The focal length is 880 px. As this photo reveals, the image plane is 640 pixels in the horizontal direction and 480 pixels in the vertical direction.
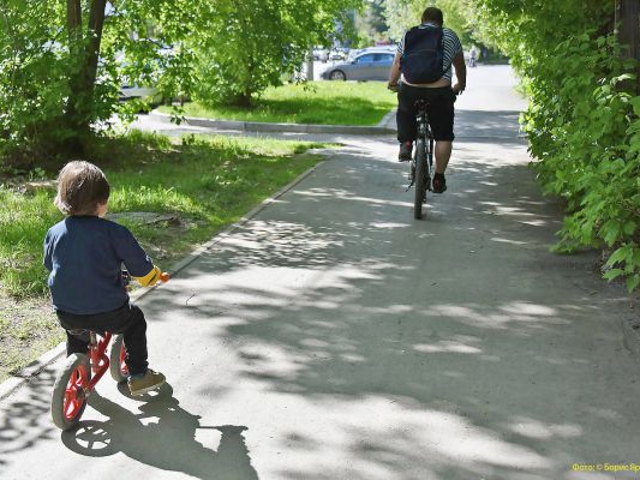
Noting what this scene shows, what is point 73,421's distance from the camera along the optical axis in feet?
14.0

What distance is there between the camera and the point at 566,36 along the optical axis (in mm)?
8533

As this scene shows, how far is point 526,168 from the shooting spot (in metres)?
12.2

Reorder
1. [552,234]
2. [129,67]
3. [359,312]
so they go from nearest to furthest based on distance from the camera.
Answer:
[359,312] < [552,234] < [129,67]

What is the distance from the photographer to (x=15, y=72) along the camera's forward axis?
11.3 meters

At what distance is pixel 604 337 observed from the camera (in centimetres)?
539

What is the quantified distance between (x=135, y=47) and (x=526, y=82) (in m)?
5.67

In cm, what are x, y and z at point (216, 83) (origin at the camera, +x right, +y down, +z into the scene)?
(-245, -372, 2082)

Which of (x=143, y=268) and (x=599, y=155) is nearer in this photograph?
(x=143, y=268)

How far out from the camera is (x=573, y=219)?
616cm

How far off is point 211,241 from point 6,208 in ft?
8.82

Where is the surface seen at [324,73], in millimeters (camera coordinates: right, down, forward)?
(223, -7763, 40942)

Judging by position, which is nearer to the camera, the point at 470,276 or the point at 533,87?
the point at 470,276

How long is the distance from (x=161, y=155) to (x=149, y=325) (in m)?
7.95

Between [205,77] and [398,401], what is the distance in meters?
16.6

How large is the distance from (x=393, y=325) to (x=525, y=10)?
5.27 meters

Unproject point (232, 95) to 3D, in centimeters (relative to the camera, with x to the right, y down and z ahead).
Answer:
(-217, -358, 2168)

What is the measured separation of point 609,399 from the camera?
451cm

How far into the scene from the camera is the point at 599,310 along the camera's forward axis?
589cm

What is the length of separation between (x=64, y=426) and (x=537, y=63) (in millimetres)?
6649

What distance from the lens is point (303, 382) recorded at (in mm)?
4792

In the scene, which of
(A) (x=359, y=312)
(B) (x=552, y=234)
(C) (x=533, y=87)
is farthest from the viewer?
(C) (x=533, y=87)

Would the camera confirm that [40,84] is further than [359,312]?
Yes
